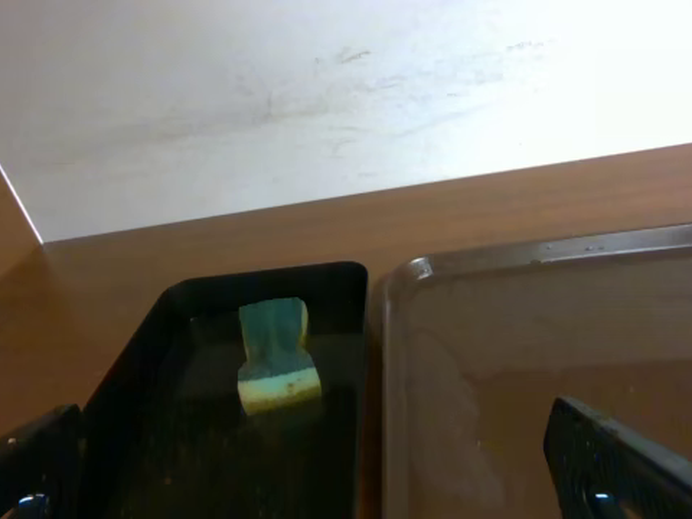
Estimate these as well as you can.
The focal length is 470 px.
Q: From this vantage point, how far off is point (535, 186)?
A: 54.9 cm
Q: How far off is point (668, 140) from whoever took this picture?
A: 57.4 cm
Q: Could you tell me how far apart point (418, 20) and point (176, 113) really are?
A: 31.5 cm
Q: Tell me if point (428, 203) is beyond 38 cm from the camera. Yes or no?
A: Yes
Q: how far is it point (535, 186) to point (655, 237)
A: 16.5 cm
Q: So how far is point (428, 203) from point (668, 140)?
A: 29.6 cm
